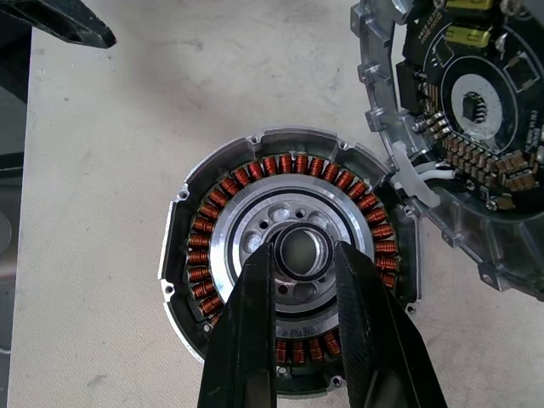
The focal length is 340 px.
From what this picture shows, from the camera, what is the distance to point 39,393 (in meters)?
0.12

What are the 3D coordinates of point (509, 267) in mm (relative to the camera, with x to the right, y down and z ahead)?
(58, 16, 81)

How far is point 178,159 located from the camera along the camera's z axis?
147 millimetres

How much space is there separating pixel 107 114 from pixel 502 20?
149mm

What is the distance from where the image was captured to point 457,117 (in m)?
0.09

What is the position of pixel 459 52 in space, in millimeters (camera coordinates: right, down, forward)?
(43, -34, 76)

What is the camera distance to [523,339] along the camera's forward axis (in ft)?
0.40

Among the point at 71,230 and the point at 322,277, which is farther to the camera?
the point at 71,230

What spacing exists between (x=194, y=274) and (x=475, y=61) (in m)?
0.10

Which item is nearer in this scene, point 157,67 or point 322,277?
point 322,277

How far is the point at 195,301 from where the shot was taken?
0.11m

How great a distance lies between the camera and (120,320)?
125 millimetres

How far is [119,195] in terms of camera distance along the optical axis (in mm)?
141

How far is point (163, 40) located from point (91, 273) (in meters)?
0.12

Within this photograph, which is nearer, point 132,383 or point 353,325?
point 353,325

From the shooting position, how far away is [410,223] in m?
0.11

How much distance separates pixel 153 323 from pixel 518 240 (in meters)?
0.12

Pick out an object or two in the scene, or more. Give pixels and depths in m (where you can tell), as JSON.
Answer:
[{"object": "small dark ring", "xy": [301, 241]}, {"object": "motor housing", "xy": [289, 297], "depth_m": 0.112}]
